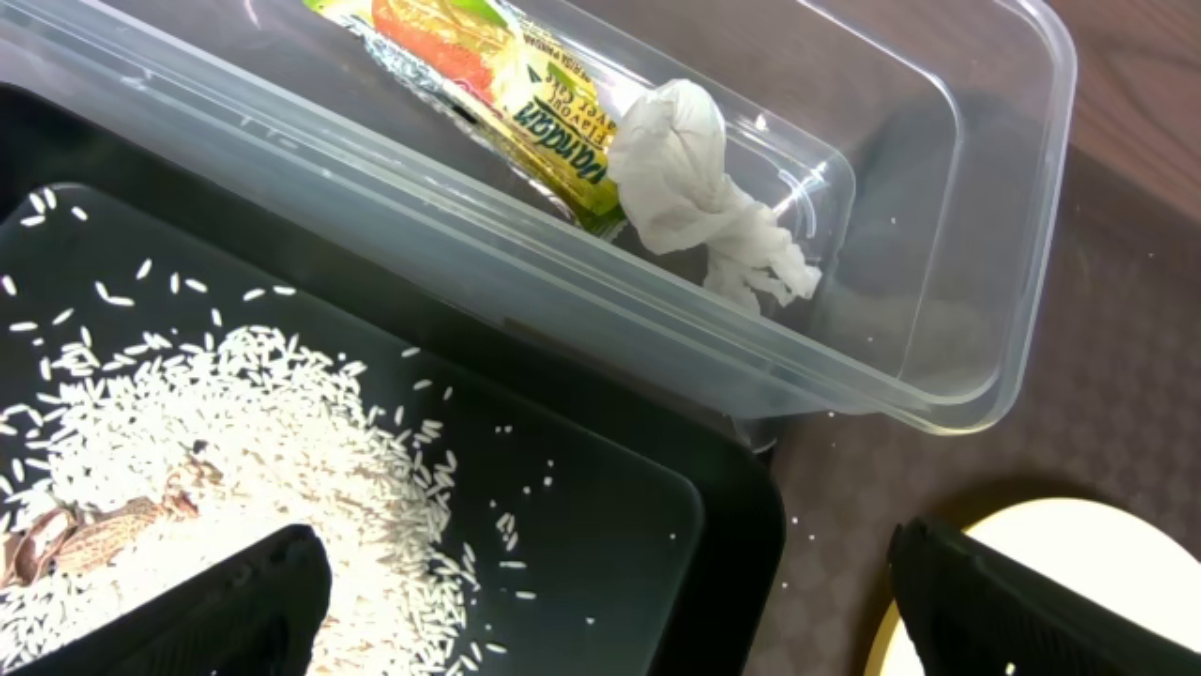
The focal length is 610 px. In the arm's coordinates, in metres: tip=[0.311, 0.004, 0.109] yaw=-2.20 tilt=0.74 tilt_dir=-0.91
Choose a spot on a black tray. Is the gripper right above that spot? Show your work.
Black tray: pixel (652, 479)
Spot straight below the gripper: (513, 522)
Offset right in the picture ≈ 0.050 m
Offset up in the picture ≈ 0.015 m
Picture right, in the arm's axes = (cos(yaw), sin(yaw)) = (cos(-2.20), sin(-2.20)) = (-0.589, -0.808)
Picture up, in the arm's axes = (-sin(yaw), cos(yaw)) = (0.808, -0.589)
Move = offset right * picture right + offset up * picture up = 0.050 * (-0.589, -0.808) + 0.015 * (0.808, -0.589) = (-0.017, -0.049) m
Target = tip + move = (0.311, 0.004) + (-0.017, -0.049) = (0.294, -0.045) m
Length of the move = sqrt((-0.017)^2 + (-0.049)^2) = 0.052 m
Lined up (within 0.02 m)? 0.052 >= 0.02, so no
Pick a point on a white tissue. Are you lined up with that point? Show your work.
White tissue: pixel (685, 205)
Spot straight below the gripper: (513, 522)
Offset right in the picture ≈ 0.043 m
Offset up in the picture ≈ 0.098 m
Picture right, in the arm's axes = (cos(yaw), sin(yaw)) = (cos(-2.20), sin(-2.20)) = (-0.589, -0.808)
Picture up, in the arm's axes = (-sin(yaw), cos(yaw)) = (0.808, -0.589)
Move = offset right * picture right + offset up * picture up = 0.043 * (-0.589, -0.808) + 0.098 * (0.808, -0.589) = (0.054, -0.092) m
Target = tip + move = (0.311, 0.004) + (0.054, -0.092) = (0.365, -0.088) m
Length of the move = sqrt(0.054^2 + (-0.092)^2) = 0.107 m
Lined up (within 0.02 m)? 0.107 >= 0.02, so no
